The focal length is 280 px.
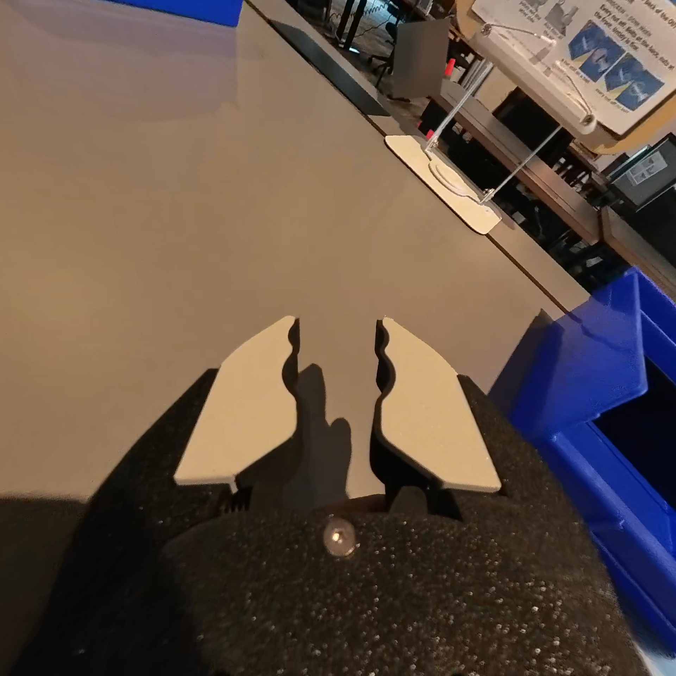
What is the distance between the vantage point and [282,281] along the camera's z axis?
0.212 m

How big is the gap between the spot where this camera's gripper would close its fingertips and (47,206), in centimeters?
17.5

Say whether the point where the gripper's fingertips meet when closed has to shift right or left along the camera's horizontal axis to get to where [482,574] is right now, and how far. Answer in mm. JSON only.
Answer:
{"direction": "right", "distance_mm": 23}

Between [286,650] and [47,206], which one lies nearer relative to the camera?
[286,650]

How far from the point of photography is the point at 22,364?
12.1 centimetres

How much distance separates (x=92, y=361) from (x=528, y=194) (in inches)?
73.59

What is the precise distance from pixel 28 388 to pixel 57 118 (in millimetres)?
196

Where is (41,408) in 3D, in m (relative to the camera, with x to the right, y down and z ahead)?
(-0.122, 0.029, 0.117)

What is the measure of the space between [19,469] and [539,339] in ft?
1.480

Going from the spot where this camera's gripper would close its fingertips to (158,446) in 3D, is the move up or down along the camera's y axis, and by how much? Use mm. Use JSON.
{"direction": "down", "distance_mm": 36}

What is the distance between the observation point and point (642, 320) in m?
0.334

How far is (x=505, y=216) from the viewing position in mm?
551

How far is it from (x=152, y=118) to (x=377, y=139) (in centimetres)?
33.3

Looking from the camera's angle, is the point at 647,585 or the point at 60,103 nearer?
the point at 647,585

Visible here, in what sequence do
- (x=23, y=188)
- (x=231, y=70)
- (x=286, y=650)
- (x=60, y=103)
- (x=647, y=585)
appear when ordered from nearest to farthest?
(x=286, y=650)
(x=23, y=188)
(x=647, y=585)
(x=60, y=103)
(x=231, y=70)

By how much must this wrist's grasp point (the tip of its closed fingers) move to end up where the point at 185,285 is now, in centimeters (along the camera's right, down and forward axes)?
(-9.3, -2.2, 3.1)

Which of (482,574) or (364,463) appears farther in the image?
(364,463)

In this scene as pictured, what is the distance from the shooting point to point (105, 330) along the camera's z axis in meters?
0.142

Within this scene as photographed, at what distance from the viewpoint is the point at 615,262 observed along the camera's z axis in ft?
4.423

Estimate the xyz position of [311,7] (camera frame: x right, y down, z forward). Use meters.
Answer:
(-0.220, -2.704, 2.319)

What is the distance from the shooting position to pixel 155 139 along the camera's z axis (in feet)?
0.738

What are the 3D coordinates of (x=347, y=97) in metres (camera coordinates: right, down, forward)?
(0.017, -0.413, 0.486)

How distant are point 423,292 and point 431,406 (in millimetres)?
229

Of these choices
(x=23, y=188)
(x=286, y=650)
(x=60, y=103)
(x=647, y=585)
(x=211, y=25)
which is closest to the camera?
(x=286, y=650)

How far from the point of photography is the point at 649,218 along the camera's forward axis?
5.670 feet

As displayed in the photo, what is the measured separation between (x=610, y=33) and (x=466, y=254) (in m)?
0.324

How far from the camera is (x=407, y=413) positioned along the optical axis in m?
0.076
